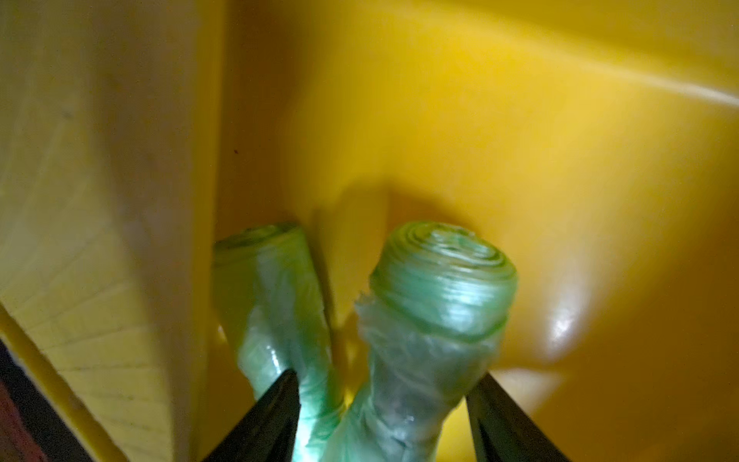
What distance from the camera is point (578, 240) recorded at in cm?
8.0

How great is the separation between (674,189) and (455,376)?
7.4cm

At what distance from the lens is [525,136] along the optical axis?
0.069 meters

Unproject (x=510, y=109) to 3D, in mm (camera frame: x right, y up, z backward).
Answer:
(34, 30, -67)

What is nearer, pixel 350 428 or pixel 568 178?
pixel 568 178

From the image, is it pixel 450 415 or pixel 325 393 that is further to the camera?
pixel 325 393

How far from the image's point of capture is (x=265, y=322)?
9.4 cm

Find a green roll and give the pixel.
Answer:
(432,304)

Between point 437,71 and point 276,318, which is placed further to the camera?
point 276,318

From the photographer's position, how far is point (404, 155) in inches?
3.15

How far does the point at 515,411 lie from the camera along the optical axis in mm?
67

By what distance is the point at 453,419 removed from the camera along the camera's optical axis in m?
0.081

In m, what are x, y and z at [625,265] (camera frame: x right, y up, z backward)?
(0.076, -0.009, -0.080)

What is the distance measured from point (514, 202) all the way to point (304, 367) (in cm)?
9.3

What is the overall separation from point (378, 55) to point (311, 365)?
103 mm

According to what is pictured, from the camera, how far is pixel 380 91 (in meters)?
0.072

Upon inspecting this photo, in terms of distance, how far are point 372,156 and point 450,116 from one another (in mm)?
26

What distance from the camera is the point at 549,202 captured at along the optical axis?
77 millimetres
